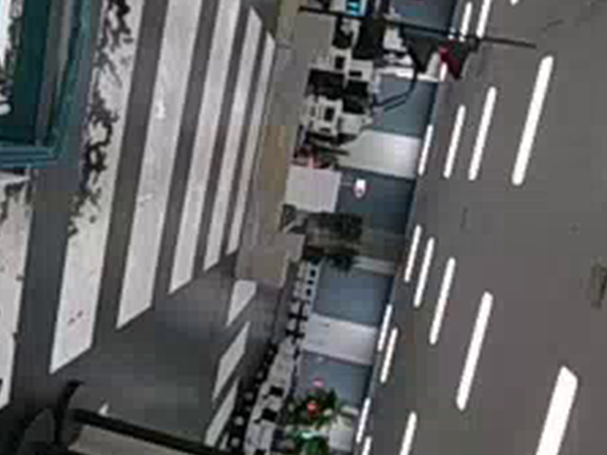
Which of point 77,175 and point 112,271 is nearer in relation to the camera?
point 77,175

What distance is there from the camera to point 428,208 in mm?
12103

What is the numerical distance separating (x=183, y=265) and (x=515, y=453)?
284.9 centimetres

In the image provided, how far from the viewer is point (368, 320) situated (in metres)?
14.606

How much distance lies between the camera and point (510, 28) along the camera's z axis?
8275 mm

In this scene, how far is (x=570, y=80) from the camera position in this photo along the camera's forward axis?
539.8cm

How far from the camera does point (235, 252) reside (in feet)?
21.129

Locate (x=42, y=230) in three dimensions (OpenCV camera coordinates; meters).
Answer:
(-1.000, 0.010, 2.138)

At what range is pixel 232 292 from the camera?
673.5 centimetres

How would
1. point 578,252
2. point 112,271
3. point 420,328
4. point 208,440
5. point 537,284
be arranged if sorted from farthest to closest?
point 420,328, point 208,440, point 537,284, point 578,252, point 112,271

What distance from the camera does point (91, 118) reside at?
92.58 inches

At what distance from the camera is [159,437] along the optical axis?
2.713 meters

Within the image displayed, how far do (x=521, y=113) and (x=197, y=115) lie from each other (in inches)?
164.46

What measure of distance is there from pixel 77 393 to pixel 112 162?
115.4 centimetres

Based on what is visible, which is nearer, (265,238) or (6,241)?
(6,241)

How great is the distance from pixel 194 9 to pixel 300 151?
6165 mm

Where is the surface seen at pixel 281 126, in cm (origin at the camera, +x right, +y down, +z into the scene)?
(-29.2, -123.6, 730.2)

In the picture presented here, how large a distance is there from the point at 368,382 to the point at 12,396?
13037 millimetres

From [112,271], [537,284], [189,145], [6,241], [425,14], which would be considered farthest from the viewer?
[425,14]

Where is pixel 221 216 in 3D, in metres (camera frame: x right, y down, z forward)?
(-0.746, -0.098, 5.273)

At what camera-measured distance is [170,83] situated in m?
3.212

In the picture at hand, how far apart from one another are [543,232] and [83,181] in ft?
13.280

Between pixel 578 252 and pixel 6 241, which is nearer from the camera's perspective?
pixel 6 241
